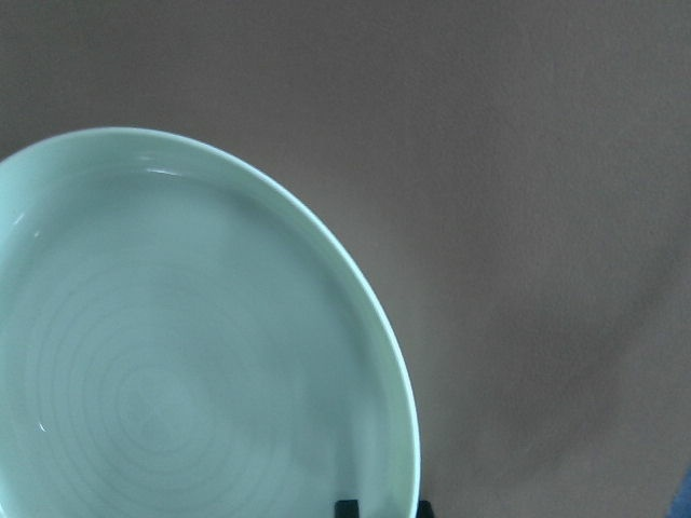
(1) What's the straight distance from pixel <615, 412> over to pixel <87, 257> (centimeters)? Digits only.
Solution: 17.8
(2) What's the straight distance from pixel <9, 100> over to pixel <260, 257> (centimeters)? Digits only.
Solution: 11.9
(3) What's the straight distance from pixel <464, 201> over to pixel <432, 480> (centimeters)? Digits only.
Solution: 9.0
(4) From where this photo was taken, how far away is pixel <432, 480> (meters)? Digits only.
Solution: 0.162
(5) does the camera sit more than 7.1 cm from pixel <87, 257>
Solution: Yep
